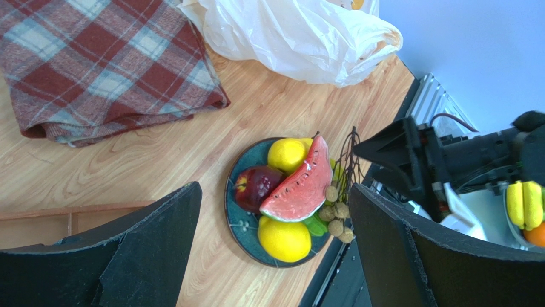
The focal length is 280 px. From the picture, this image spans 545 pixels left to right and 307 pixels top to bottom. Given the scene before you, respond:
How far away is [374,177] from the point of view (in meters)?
0.413

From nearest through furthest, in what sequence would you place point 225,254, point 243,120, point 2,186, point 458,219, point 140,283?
1. point 140,283
2. point 458,219
3. point 2,186
4. point 225,254
5. point 243,120

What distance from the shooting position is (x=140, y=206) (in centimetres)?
33.6

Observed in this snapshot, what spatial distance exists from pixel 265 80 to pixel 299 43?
0.548 feet

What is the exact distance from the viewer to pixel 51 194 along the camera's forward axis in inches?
13.20

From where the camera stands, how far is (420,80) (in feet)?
2.630

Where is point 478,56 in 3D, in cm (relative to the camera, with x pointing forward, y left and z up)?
(68.8, -50.9, 25.0)

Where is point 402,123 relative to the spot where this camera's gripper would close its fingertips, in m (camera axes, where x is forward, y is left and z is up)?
(0.178, -0.151, 0.058)

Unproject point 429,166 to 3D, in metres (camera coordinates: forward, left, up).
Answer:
(0.297, -0.166, -0.011)

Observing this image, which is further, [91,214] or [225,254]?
[225,254]

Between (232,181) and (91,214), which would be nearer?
(91,214)

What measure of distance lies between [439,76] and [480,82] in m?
0.101

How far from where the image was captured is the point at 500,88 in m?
0.714

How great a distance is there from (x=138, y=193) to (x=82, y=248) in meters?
0.351

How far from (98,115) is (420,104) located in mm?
720

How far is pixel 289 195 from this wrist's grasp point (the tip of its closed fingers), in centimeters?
23.0

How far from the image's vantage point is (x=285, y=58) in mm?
384

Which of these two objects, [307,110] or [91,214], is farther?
[307,110]

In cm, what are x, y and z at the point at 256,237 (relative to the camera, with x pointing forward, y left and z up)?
(42.9, 3.1, -12.6)

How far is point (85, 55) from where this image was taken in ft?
1.193

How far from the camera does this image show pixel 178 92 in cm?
40.1

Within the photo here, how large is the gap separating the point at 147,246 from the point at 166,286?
2.6 centimetres

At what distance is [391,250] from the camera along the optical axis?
97mm

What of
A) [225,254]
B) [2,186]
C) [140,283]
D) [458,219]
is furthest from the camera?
[225,254]

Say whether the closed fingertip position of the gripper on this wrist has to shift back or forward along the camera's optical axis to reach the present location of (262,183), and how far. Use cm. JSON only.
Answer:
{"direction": "forward", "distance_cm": 23.2}

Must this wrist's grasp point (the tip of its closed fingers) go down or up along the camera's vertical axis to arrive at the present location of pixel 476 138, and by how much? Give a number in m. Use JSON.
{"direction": "up", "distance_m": 0.038}

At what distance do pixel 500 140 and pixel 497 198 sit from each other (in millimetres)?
698
